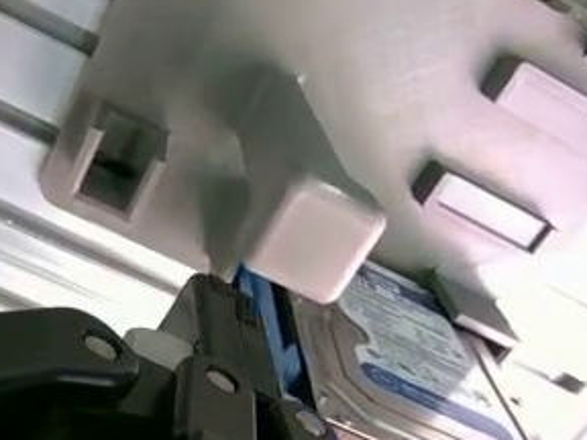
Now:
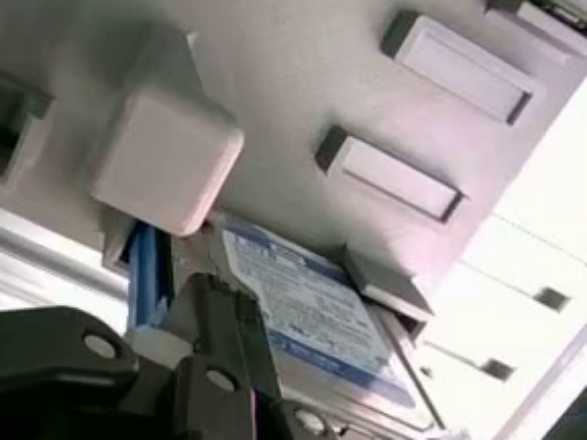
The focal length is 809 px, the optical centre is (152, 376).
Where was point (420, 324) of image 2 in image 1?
[506, 350]
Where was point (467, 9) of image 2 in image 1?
[567, 53]
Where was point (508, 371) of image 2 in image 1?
[580, 385]
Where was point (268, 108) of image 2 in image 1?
[369, 145]
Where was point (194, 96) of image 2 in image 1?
[344, 185]
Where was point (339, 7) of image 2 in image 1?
[443, 52]
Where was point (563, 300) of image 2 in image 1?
out of view
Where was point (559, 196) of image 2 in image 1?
out of view
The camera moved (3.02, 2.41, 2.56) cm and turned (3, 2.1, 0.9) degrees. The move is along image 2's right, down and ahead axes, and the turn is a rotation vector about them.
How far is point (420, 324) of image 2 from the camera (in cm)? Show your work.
In image 1: (506, 350)
Lens distortion: small
With the camera's turn undone = (506, 350) rotated by (-3, -2.1, -0.9) degrees = (471, 387)
Shift in y = 387 - 324 = 63 px
Pixels from centre = 387 - 376 = 11 px
Depth = (focal length * move down - pixels from centre * move ahead) / shift = (809 * 2.41 - 11 * 2.56) / 63 = (1949.69 - 28.16) / 63 = 1921.53 / 63 = 30.5 cm
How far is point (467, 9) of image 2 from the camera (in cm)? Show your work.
In image 1: (567, 53)
Lens distortion: small
With the camera's turn undone = (567, 53) rotated by (-3, -2.1, -0.9) degrees = (518, 100)
Shift in y = 100 - 9 = 91 px
Pixels from centre = 100 - 376 = -276 px
Depth = (focal length * move down - pixels from centre * move ahead) / shift = (809 * 2.41 - (-276) * 2.56) / 91 = (1949.69 - (-706.56)) / 91 = 2656.25 / 91 = 29.2 cm
